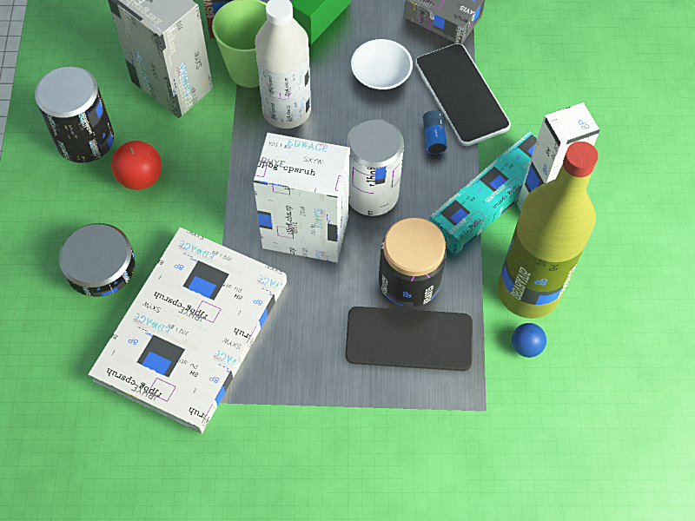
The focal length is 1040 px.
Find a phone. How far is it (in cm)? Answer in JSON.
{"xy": [462, 95], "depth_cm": 136.3}
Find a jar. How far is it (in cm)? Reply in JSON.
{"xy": [412, 261], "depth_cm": 115.5}
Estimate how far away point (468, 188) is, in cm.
126.5
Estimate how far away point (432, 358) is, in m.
1.20
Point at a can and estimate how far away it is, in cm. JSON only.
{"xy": [374, 166], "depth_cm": 118.4}
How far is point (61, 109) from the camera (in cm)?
122.5
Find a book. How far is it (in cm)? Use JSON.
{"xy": [188, 329], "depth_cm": 119.6}
